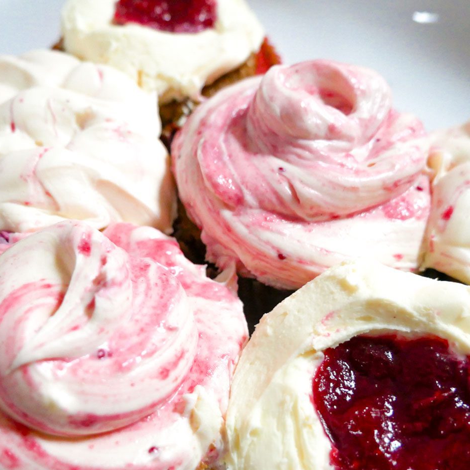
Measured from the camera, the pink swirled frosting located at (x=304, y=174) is 8.4 in away.
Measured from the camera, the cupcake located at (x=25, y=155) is 8.9 in away.
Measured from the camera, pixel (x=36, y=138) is 9.4 in away.
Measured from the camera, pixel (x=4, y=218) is 8.8 in away.
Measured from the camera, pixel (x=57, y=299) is 7.5 in away.
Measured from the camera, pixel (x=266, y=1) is 12.8 in away.
